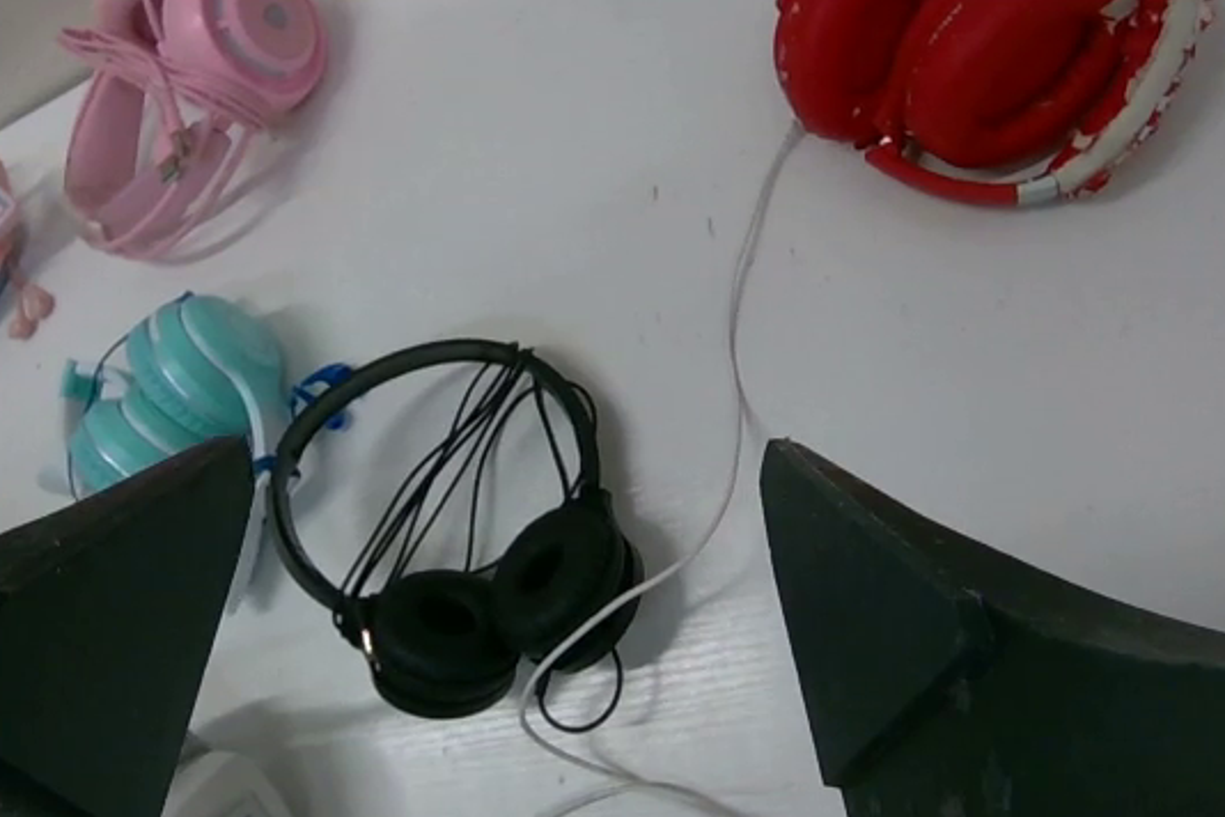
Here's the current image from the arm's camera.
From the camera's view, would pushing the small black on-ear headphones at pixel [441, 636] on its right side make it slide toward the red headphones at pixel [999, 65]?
no
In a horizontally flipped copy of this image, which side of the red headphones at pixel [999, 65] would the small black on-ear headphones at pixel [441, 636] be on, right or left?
right
